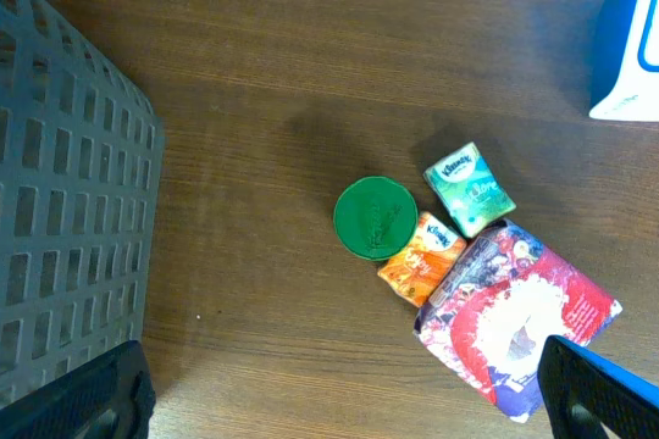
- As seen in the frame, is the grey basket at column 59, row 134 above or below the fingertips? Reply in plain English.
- The grey basket at column 59, row 134 appears above the fingertips in the frame.
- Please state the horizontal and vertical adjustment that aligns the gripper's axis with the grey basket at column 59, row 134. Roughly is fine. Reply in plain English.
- Lining up the fingers on the grey basket means moving them 7 in left and 1 in up.
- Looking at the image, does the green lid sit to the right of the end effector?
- yes
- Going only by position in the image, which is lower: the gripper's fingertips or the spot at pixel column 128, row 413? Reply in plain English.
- The spot at pixel column 128, row 413 is lower in the image.
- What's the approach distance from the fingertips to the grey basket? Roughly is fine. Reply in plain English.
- Counting only the direction the gripper points, the grey basket is ahead of the jaw tips by 7 in.
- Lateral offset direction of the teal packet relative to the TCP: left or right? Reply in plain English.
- With respect to the fingers, the teal packet is located on the right.
